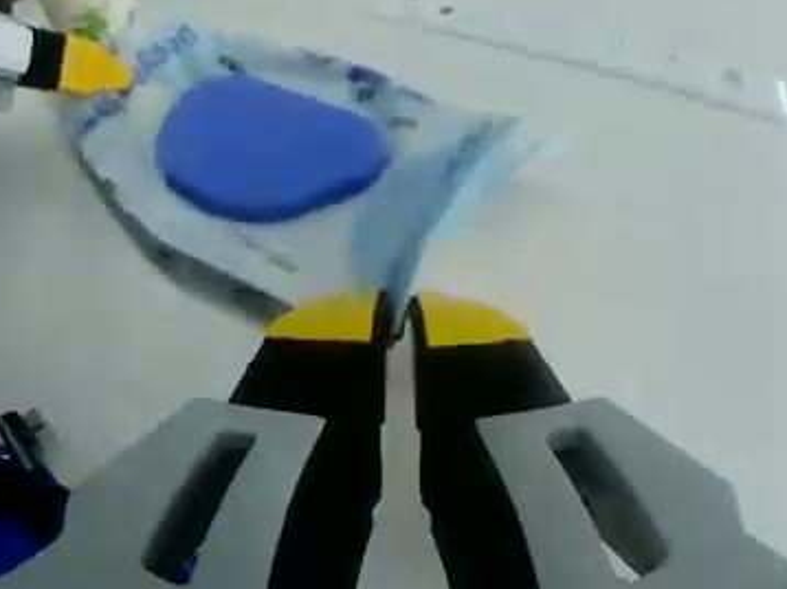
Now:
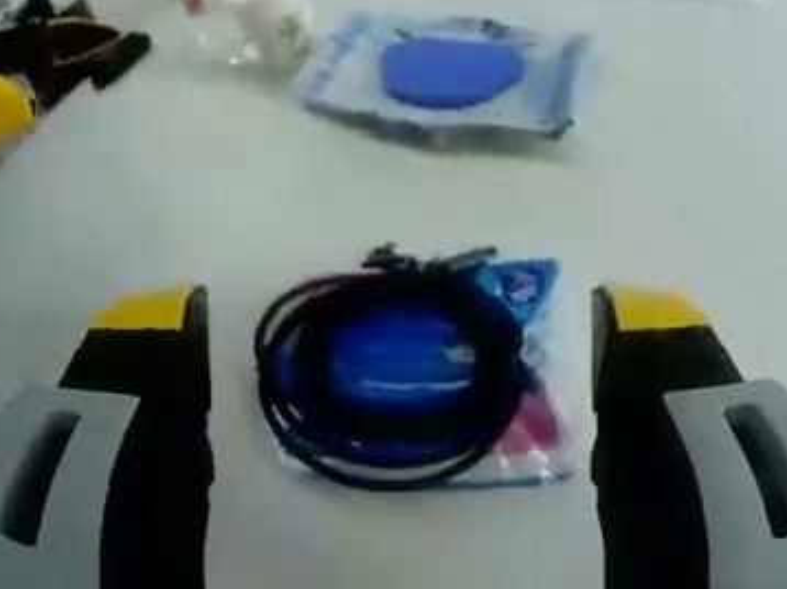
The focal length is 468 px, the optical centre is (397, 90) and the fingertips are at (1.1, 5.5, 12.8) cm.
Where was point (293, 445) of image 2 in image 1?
out of view
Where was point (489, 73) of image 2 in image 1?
[317, 168]
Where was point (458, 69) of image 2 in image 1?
[271, 152]
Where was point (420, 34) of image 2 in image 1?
[254, 71]
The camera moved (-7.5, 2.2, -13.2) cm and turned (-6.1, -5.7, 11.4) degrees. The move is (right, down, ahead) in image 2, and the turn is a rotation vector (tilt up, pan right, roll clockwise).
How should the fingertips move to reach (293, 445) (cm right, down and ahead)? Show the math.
In image 1: out of view, so can't triangulate
Depth ~ 14.8 cm
Right of the camera ~ -4.3 cm
Down from the camera ~ 14.7 cm
Offset = (right, down, depth) - fingertips = (-4.3, 14.7, 14.8) - (1.1, 5.5, 12.8) = (-5.4, 9.2, 2.0) cm
Between the fingers? no
